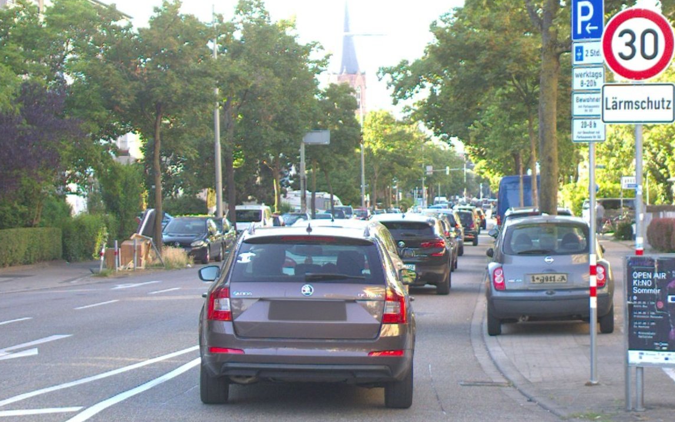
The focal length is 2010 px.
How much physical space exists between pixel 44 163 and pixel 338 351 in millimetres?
38344

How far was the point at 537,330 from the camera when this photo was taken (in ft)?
88.4

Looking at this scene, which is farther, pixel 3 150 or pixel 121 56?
pixel 121 56

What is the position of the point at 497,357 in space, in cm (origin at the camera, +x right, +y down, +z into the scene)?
(181, 165, 2289)

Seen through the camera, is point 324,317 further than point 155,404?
No

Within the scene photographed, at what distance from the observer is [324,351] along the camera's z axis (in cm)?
1512

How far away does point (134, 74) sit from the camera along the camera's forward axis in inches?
2276

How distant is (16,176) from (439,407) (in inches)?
1482

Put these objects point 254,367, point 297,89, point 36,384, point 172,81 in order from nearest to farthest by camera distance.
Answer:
point 254,367, point 36,384, point 172,81, point 297,89

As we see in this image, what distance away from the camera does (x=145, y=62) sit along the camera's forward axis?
6173 centimetres

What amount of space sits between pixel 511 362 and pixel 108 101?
37.7 m

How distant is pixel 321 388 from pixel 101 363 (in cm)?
559

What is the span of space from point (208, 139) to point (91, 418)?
191 ft

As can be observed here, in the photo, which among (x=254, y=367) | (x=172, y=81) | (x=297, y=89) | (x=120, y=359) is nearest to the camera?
(x=254, y=367)

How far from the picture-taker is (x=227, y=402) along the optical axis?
15910 mm

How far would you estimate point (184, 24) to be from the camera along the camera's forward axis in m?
59.0

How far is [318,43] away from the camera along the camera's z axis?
79.5 metres

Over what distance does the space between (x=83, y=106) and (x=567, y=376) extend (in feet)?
134

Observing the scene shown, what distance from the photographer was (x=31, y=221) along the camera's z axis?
192 feet

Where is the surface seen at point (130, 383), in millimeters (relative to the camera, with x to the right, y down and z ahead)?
(-1892, 1569, 18374)

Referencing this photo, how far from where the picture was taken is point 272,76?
240ft

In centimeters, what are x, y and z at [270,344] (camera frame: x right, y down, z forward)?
(-51, 100, 1520)

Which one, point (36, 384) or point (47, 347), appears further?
point (47, 347)
